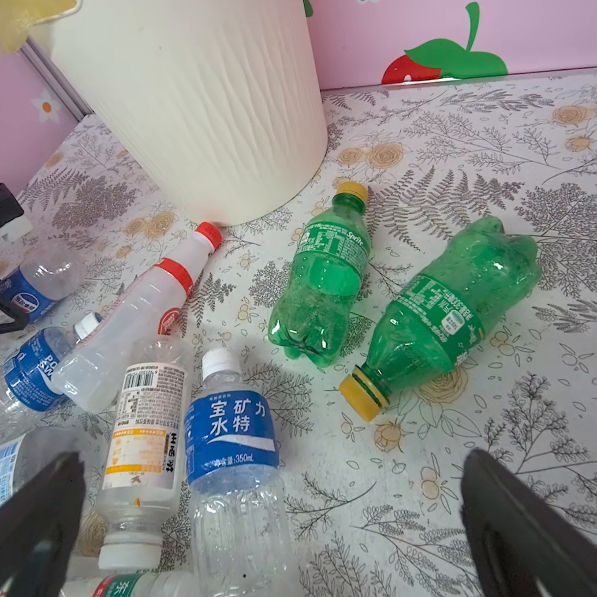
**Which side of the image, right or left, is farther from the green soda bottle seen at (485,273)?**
Left

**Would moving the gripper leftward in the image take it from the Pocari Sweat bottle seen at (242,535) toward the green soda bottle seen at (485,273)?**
No

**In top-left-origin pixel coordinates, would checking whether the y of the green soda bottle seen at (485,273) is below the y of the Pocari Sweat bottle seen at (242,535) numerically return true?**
Yes

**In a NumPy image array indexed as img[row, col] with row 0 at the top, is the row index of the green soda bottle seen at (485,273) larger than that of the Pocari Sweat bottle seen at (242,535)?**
No

